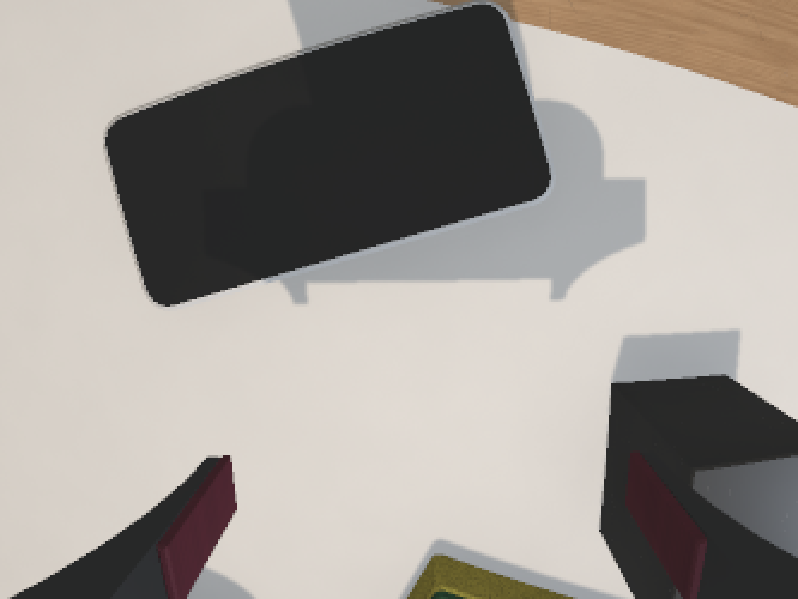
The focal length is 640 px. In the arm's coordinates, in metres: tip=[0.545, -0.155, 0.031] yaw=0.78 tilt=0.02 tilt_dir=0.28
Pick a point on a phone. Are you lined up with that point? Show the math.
Phone: pixel (329, 154)
Where the gripper would land: (424, 353)
Offset right in the image: about -0.032 m
Offset up in the image: about 0.071 m
Image right, in the arm's axes = (cos(yaw), sin(yaw)) = (cos(0.78), sin(0.78)) = (0.711, 0.703)
Image up, in the arm's axes = (-sin(yaw), cos(yaw)) = (-0.703, 0.711)
Move = offset right * image right + offset up * image up = -0.032 * (0.711, 0.703) + 0.071 * (-0.703, 0.711) = (-0.073, 0.028) m
Goal = tip + move = (0.545, -0.155) + (-0.073, 0.028) = (0.472, -0.127) m
Length of the move = sqrt((-0.073)^2 + 0.028^2) = 0.078 m
Lined up (within 0.02 m)? 0.078 >= 0.02, so no
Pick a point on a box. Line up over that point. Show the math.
Box: pixel (724, 466)
Where the gripper would land: (424, 353)
Offset right in the image: about 0.081 m
Offset up in the image: about -0.014 m
Image right, in the arm's axes = (cos(yaw), sin(yaw)) = (cos(0.78), sin(0.78)) = (0.711, 0.703)
Image up, in the arm's axes = (-sin(yaw), cos(yaw)) = (-0.703, 0.711)
Move = offset right * image right + offset up * image up = 0.081 * (0.711, 0.703) + (-0.014) * (-0.703, 0.711) = (0.067, 0.047) m
Goal = tip + move = (0.545, -0.155) + (0.067, 0.047) = (0.612, -0.108) m
Length of the move = sqrt(0.067^2 + 0.047^2) = 0.082 m
Lined up already (within 0.02 m)? 0.082 >= 0.02, so no
